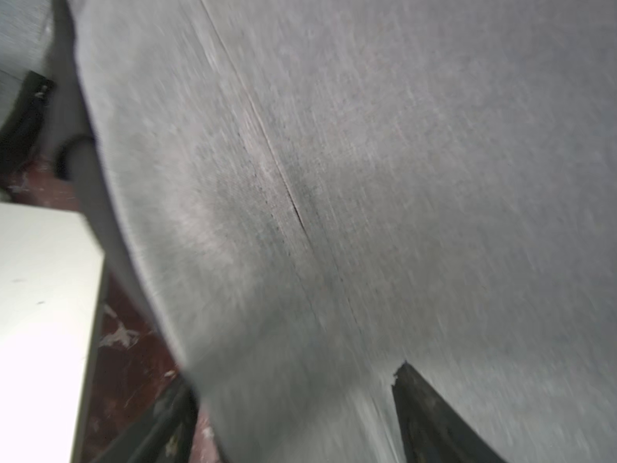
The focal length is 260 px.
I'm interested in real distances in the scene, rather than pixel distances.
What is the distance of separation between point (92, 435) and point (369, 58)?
11.08 inches

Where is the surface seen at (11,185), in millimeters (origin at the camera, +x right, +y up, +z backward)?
(-232, 33, -193)

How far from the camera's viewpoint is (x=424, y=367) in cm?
14.2

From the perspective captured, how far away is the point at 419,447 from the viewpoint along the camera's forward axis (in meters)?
0.082

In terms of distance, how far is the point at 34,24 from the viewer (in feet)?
0.554

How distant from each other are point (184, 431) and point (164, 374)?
0.389 feet

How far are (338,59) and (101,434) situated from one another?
26.7cm

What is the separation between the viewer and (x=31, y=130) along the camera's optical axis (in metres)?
0.179

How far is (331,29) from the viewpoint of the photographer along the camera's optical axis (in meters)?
0.118

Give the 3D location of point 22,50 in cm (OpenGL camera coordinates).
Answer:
(-19.7, 11.6, -17.0)

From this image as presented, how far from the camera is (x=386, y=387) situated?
145 millimetres

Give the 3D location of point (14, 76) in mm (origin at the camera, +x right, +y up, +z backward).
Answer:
(-204, 100, -171)

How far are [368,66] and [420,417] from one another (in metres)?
0.128

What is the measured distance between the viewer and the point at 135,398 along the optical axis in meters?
0.179

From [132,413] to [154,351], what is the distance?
43mm

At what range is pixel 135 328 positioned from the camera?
18.1 cm

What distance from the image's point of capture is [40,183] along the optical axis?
19.2 cm
